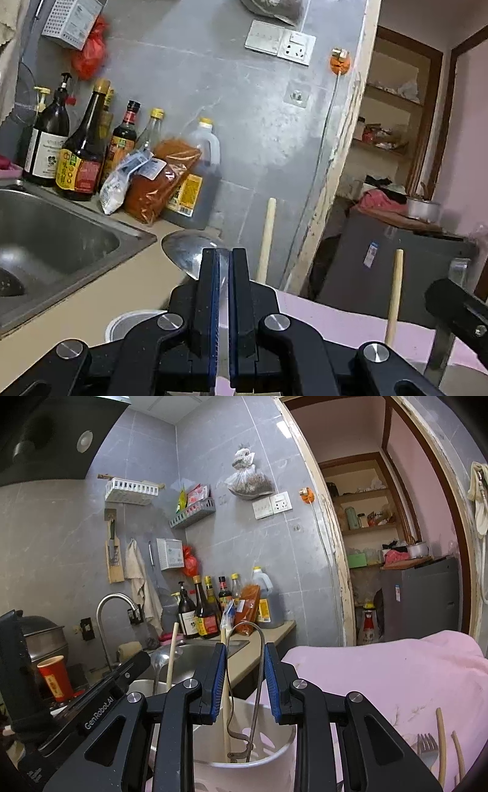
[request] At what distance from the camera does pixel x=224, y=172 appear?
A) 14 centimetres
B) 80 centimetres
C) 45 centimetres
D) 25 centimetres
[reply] B) 80 centimetres
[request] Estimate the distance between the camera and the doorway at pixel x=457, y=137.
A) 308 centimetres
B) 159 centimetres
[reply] B) 159 centimetres
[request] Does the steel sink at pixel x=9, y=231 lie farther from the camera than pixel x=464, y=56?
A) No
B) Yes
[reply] A) No
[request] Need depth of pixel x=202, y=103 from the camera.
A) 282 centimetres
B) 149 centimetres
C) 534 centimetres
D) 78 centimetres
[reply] D) 78 centimetres
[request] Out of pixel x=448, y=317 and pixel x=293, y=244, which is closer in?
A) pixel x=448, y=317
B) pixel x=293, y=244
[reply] A) pixel x=448, y=317
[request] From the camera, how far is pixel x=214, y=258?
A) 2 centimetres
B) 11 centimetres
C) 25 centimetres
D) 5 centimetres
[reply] B) 11 centimetres
